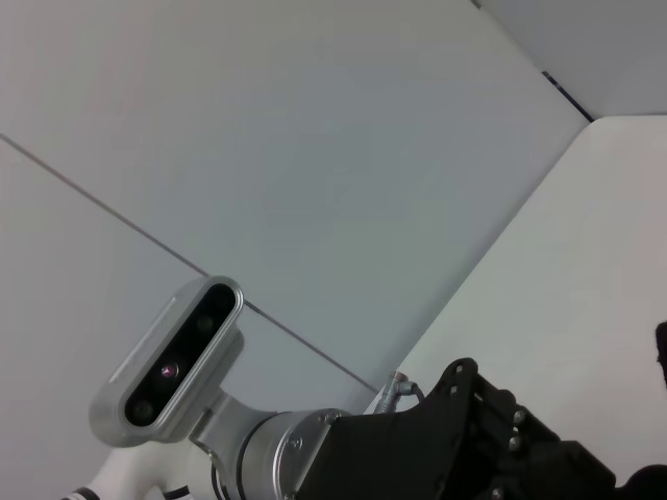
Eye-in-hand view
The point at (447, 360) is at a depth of 65.6 cm.
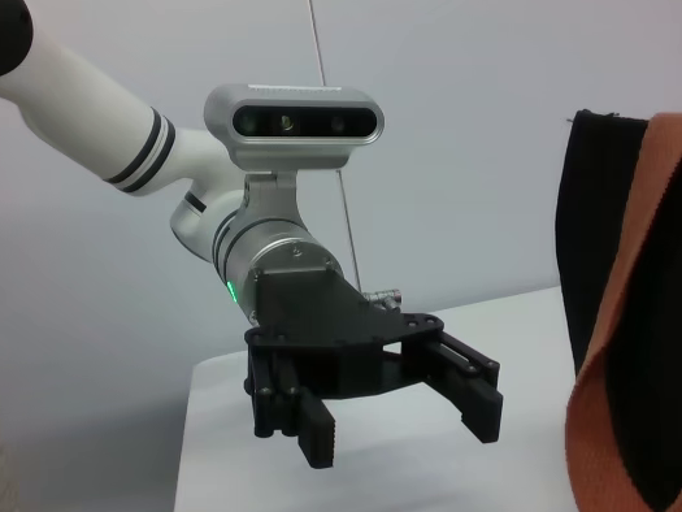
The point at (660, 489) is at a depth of 27.3 cm.
